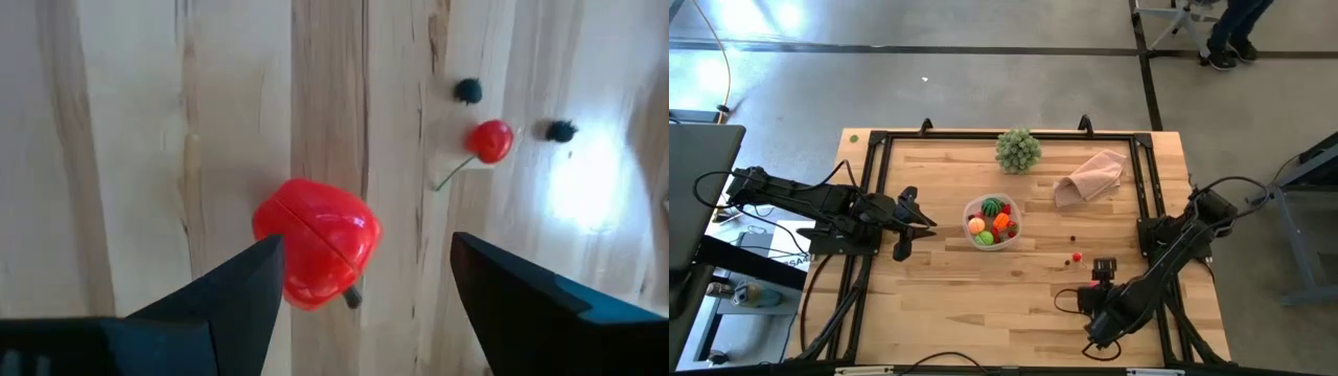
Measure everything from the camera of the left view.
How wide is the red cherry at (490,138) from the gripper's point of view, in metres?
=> 0.024 metres.
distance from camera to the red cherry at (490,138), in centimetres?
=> 19.2 centimetres.
